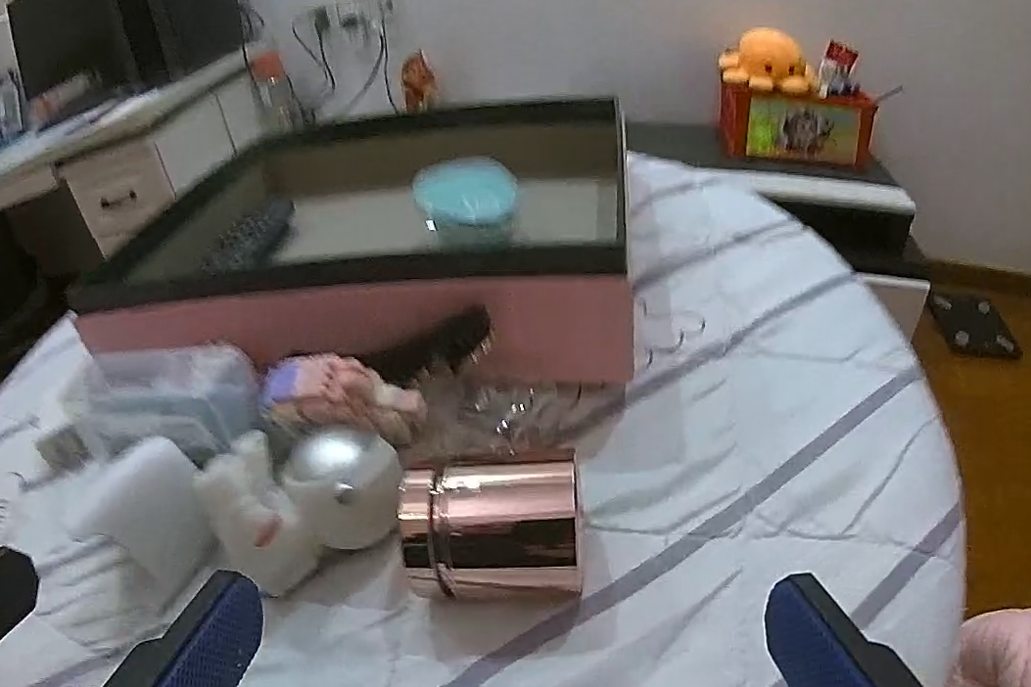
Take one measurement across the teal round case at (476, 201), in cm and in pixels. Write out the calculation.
Physical size: about 5.4 cm
Edges: (416, 206), (518, 198)
Size in pixels = sqrt((518 - 416)^2 + (206 - 198)^2) = 102 px
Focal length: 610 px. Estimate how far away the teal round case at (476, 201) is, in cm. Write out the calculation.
Depth = focal length * physical size / size in pixels = 610 * 5.4 / 102 = 32.3 cm
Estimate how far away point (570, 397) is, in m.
0.250
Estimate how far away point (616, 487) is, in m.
0.215
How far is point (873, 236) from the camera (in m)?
1.046
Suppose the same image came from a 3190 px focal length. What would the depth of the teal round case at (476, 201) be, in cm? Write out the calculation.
Depth = focal length * physical size / size in pixels = 3190 * 5.4 / 102 = 168.9 cm
